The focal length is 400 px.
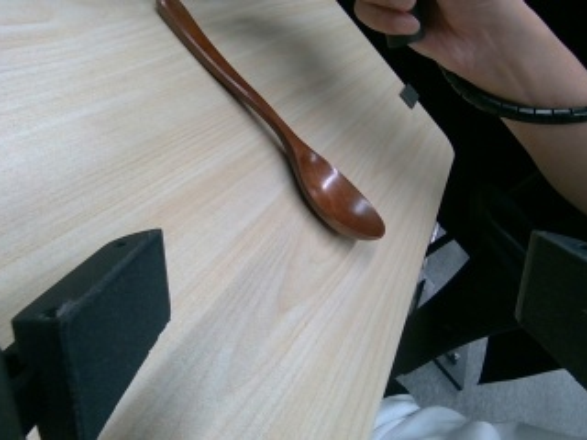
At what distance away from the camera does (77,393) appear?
0.062m

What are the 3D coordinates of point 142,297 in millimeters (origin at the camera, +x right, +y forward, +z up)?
(-31, 83, -16)

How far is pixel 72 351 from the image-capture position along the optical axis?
6.0 cm

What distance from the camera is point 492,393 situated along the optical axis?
132.4cm

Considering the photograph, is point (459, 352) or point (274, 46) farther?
point (459, 352)

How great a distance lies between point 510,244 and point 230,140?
273 mm

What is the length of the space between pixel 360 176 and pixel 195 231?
0.486 feet

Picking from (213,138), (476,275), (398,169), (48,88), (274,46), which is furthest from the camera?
(476,275)

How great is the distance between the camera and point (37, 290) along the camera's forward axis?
123 mm

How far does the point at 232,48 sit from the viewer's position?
0.257 meters

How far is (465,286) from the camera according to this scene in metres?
0.408

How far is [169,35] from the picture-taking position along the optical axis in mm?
223

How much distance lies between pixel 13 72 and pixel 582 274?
192 millimetres

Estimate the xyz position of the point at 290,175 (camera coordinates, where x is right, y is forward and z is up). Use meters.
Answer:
(-0.001, 0.231, 0.026)

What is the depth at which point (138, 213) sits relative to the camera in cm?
15.7

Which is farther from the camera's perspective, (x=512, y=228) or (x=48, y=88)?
(x=512, y=228)

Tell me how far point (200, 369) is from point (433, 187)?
0.280 m
